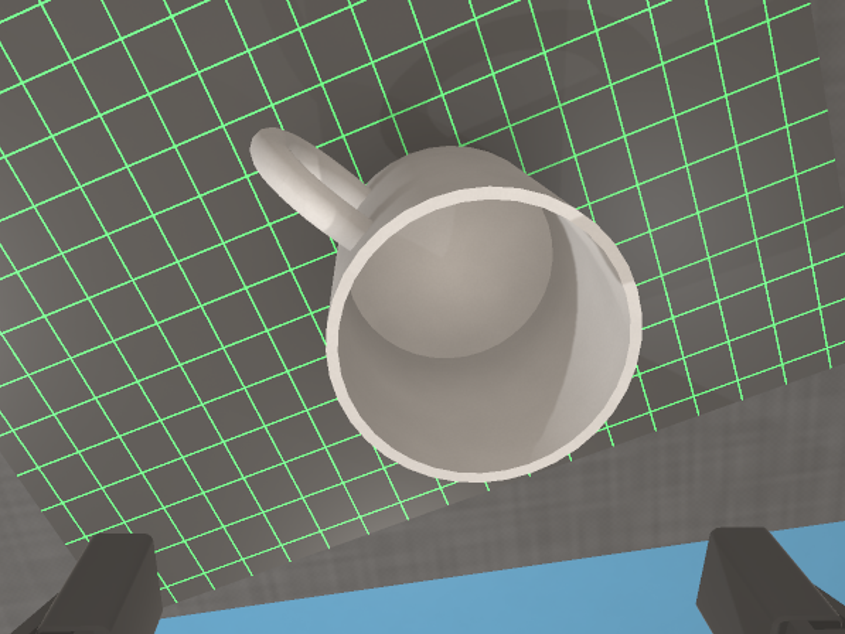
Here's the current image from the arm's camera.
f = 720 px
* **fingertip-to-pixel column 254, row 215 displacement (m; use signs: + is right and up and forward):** (-0.052, 0.031, 0.151)
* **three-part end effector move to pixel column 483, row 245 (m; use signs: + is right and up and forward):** (0.029, 0.020, 0.148)
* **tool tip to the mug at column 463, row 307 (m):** 0.150
